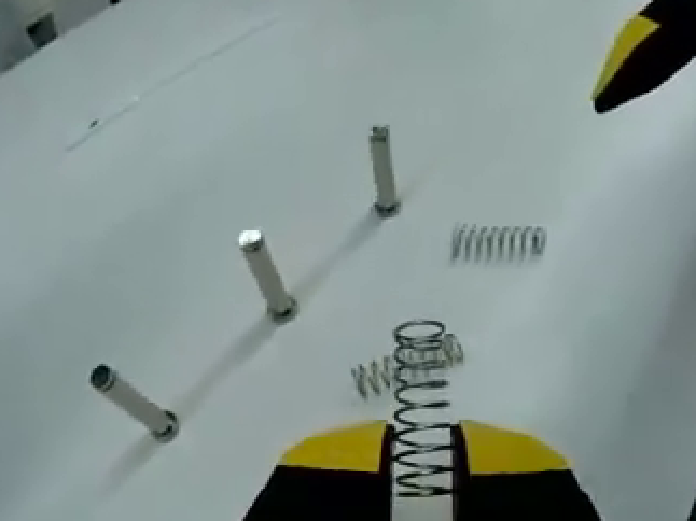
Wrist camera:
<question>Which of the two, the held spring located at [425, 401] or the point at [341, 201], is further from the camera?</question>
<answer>The point at [341, 201].</answer>
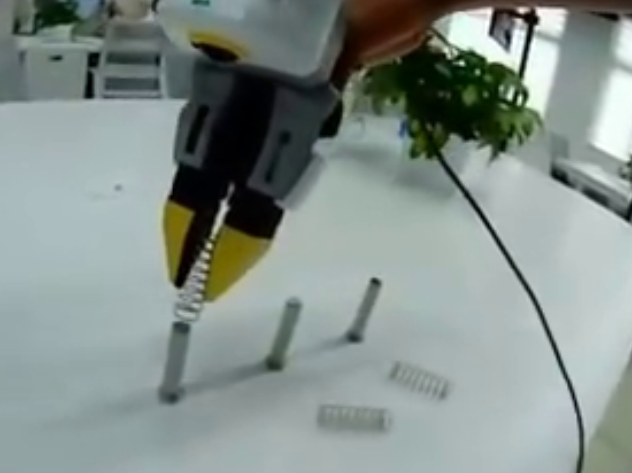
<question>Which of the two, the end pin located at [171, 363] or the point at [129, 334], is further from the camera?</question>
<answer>The point at [129, 334].</answer>
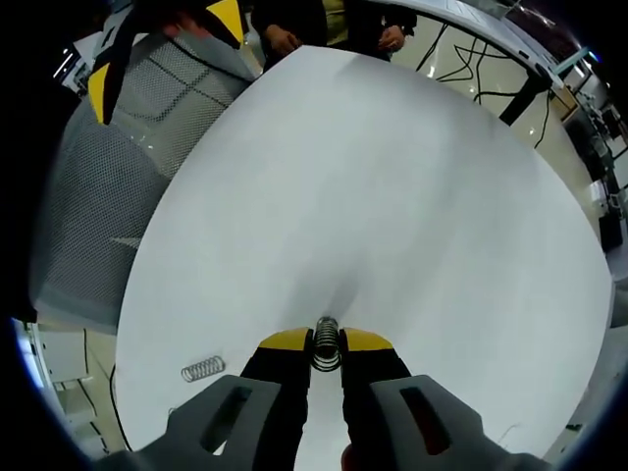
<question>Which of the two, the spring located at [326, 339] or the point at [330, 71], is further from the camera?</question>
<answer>The point at [330, 71].</answer>
